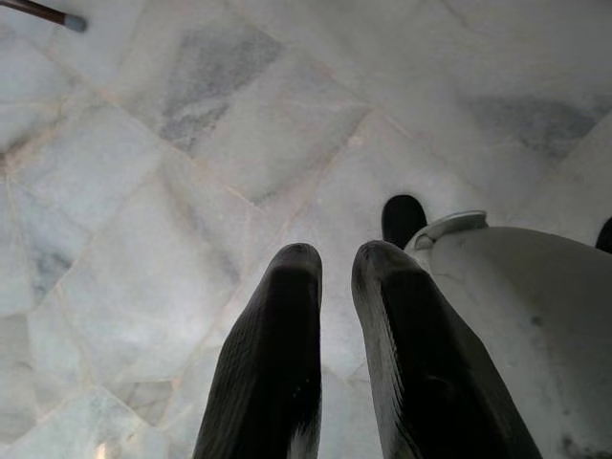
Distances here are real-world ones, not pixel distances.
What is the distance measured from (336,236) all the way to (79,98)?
0.551 meters

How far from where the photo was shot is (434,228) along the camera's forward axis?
0.357 meters

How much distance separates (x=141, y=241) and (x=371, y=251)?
28.24 inches

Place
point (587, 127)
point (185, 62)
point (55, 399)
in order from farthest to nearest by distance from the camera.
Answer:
point (55, 399) > point (185, 62) > point (587, 127)

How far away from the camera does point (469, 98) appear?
0.620 m

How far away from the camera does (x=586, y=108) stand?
0.593 m

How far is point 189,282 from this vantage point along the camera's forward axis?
713 mm

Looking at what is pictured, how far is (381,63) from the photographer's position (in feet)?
2.099

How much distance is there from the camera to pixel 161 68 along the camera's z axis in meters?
0.703

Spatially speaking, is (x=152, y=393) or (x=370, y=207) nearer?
(x=370, y=207)

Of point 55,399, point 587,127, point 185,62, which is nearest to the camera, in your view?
point 587,127

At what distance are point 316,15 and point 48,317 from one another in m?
0.763

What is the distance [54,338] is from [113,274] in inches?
7.50

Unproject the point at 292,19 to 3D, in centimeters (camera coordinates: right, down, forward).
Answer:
(-2.8, -35.7, 66.0)

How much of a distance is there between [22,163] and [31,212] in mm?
99

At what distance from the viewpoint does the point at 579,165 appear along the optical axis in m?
0.598

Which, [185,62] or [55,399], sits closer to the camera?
[185,62]

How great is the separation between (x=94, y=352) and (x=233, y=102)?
548 millimetres

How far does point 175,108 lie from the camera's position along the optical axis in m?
0.702

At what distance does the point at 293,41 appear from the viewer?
66.2cm

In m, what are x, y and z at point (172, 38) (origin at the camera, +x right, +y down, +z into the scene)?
(-0.244, -0.343, 0.697)

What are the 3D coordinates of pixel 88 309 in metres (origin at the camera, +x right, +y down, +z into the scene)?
(-0.427, 0.155, 0.755)
